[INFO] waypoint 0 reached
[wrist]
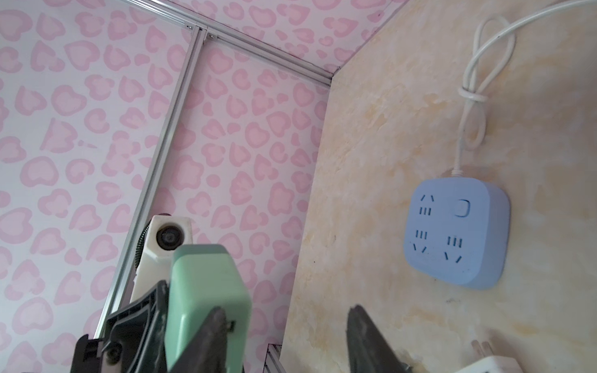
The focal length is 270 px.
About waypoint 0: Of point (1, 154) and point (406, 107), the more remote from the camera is point (1, 154).
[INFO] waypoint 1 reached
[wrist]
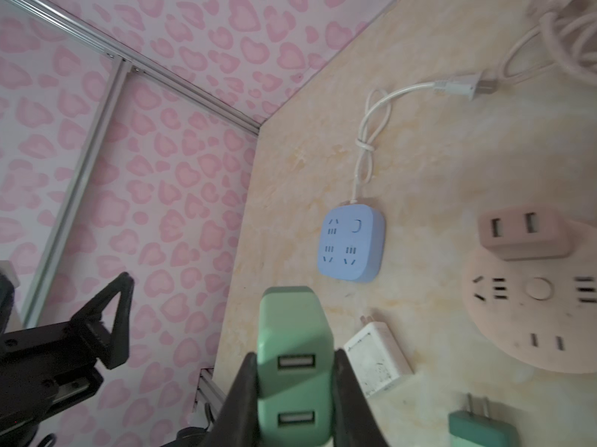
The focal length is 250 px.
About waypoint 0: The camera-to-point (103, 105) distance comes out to 0.64 m.
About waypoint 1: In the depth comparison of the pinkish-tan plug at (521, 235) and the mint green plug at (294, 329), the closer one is the mint green plug.
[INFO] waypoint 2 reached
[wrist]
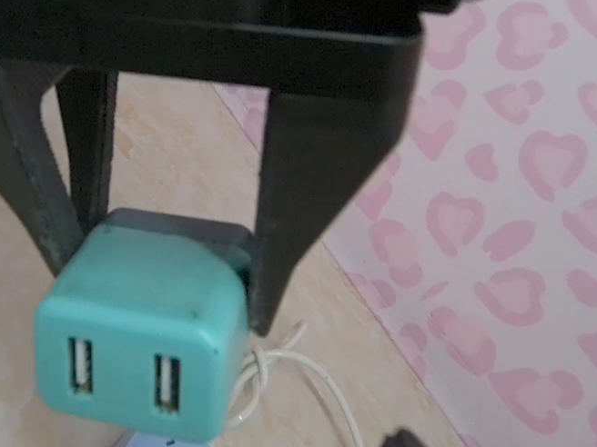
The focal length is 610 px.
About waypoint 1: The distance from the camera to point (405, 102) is 0.36 m.
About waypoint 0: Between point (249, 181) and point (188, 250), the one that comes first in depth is point (188, 250).
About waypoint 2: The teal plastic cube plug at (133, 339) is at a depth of 0.12 m.
